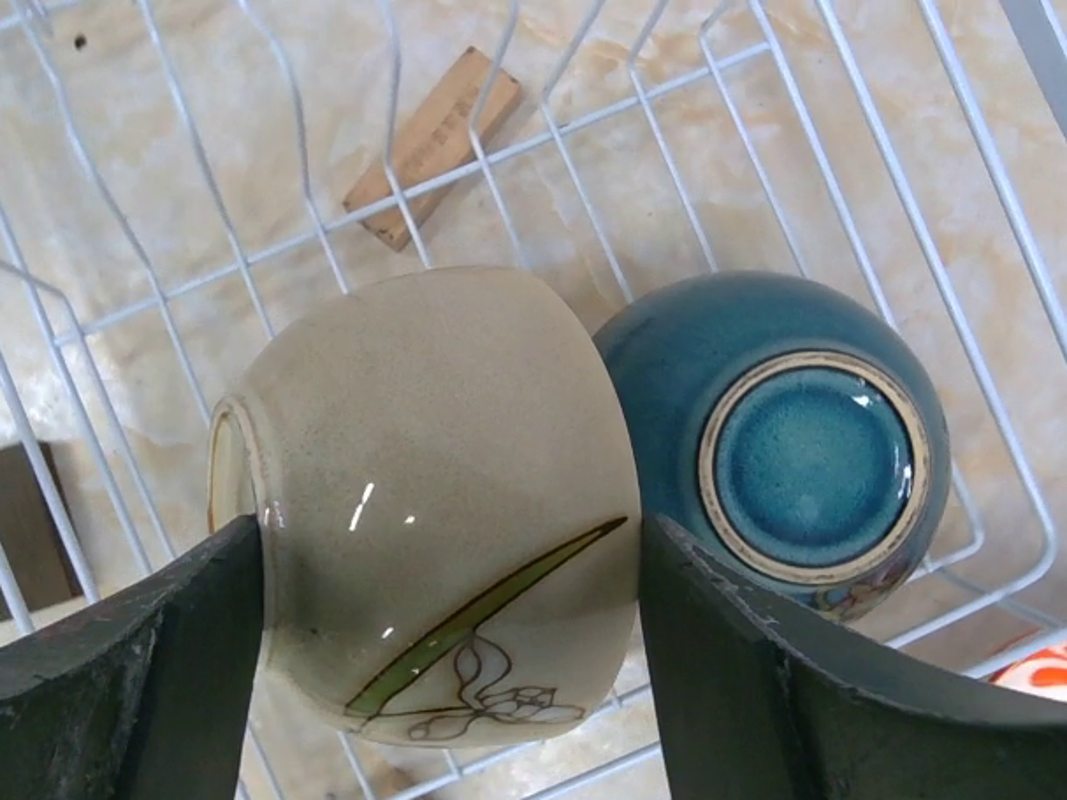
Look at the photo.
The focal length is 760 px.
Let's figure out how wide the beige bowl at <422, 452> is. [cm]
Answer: I'd say 8.9cm.
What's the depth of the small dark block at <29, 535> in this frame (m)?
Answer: Looks like 0.269m.
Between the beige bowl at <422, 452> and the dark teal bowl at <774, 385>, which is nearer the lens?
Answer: The beige bowl is in front.
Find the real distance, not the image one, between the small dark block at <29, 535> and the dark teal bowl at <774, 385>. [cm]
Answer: Around 25.2cm.
